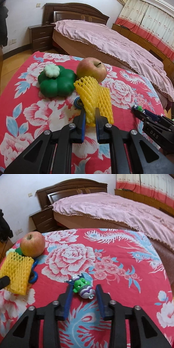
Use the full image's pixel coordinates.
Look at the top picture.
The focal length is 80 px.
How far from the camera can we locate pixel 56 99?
16.8cm

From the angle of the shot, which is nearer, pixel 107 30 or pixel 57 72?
pixel 57 72

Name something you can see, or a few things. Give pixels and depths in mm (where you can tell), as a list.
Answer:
- yellow foam mesh fruit sleeve (94,99)
- red floral tablecloth (25,113): 127 mm
- red-yellow apple (91,69): 174 mm

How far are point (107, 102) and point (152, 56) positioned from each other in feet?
6.55

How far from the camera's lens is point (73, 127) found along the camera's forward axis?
72 mm

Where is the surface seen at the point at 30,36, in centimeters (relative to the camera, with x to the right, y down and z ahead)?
(-105.0, -92.2, 101.1)

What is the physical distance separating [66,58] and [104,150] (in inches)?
11.64

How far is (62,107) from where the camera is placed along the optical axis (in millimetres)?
161

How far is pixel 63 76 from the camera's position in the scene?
18.2 cm

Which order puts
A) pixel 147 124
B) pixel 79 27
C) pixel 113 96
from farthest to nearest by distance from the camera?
1. pixel 79 27
2. pixel 113 96
3. pixel 147 124

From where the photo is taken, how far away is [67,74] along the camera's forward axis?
0.625 ft

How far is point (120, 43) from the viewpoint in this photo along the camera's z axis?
3.394 ft

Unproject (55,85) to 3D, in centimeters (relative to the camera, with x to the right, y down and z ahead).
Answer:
(-6.6, -0.3, 16.0)

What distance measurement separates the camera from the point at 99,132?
0.231 ft

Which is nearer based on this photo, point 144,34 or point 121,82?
point 121,82

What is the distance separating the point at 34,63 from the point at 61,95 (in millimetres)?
169

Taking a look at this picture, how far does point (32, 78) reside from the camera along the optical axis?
0.19 metres

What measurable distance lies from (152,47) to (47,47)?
3.05 m
